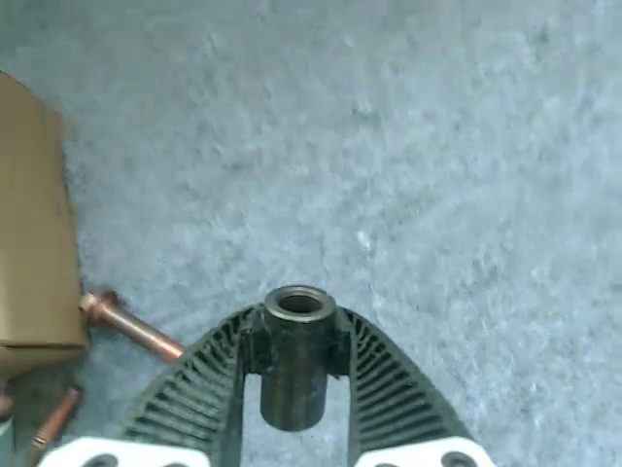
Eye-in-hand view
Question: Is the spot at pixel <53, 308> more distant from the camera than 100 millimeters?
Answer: yes

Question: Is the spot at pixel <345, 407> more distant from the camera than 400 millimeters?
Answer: no

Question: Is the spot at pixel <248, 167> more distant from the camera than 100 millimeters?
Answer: yes

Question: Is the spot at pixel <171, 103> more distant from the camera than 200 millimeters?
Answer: yes

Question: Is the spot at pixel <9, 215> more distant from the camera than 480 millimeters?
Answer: no

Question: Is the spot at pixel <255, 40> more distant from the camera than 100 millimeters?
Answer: yes

